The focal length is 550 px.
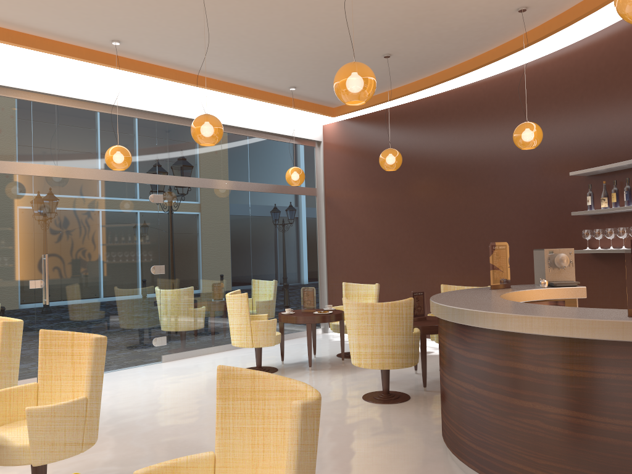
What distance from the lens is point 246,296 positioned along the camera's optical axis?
6550 millimetres

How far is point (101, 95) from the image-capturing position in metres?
7.10

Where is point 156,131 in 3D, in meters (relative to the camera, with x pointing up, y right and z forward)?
(1.50, -2.25, 7.74)

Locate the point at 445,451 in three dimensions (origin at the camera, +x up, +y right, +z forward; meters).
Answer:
(-1.56, 0.94, 3.98)

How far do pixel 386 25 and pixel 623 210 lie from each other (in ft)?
10.4

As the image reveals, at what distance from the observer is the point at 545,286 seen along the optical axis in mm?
4806

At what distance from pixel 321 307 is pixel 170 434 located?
5.53 m

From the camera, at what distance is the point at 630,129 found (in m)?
5.63

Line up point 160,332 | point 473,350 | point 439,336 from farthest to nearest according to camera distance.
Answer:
point 160,332 → point 439,336 → point 473,350

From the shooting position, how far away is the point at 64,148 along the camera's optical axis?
6.82 metres

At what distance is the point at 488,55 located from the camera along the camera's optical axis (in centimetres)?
706

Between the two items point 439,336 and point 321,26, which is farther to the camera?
point 321,26

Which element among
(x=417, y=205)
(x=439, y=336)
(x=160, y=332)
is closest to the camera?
(x=439, y=336)

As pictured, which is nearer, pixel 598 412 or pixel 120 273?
pixel 598 412

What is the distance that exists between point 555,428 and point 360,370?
401cm

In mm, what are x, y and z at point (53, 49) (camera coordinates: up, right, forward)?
(2143, -3005, 6263)

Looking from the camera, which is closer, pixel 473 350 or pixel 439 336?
pixel 473 350

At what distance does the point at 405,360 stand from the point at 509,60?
14.0ft

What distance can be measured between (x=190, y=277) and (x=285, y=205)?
223 centimetres

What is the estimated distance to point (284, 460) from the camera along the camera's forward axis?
6.84 feet

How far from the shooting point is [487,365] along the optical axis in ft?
10.7

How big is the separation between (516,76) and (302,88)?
3.11m

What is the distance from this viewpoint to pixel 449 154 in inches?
318
